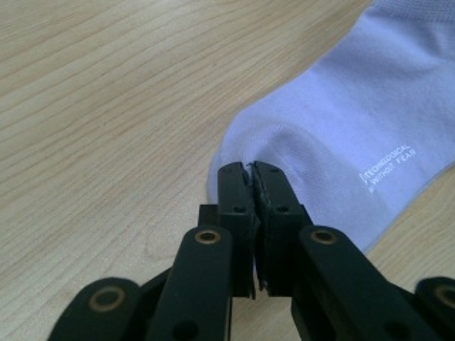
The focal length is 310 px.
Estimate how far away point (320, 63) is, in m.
0.16
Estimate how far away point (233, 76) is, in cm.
17.3
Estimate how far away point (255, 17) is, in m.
0.19
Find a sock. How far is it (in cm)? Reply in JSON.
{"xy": [401, 104], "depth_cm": 14.9}
